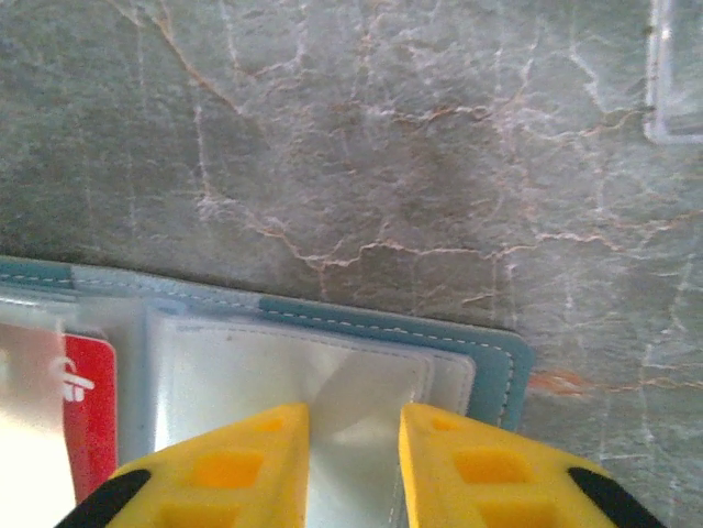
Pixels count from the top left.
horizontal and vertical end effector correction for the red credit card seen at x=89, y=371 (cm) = left by 5.9, up by 0.9
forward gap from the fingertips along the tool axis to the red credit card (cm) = 0.5
